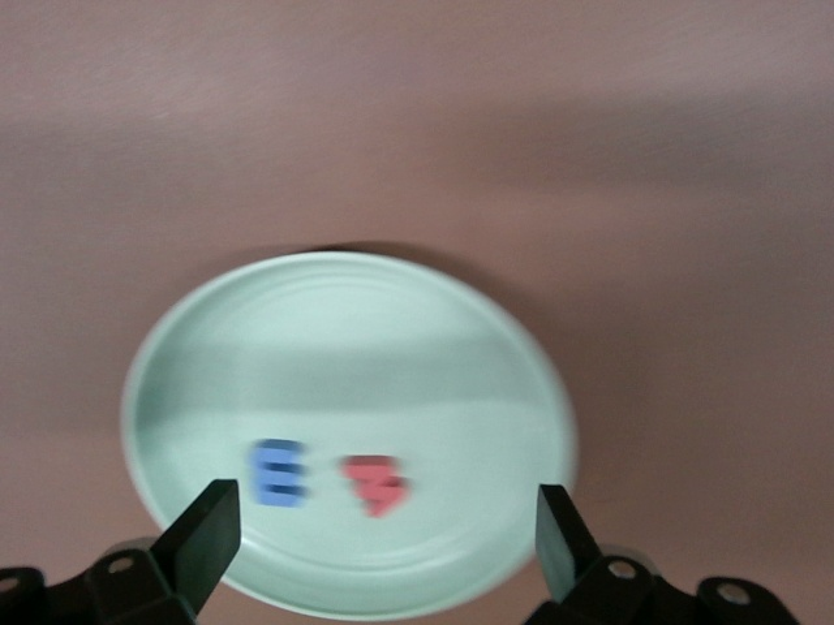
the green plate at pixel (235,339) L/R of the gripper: Left.
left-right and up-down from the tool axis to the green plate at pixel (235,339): 7.5 cm to the left, 4.6 cm up.
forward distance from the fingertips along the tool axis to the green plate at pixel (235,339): 7.2 cm.
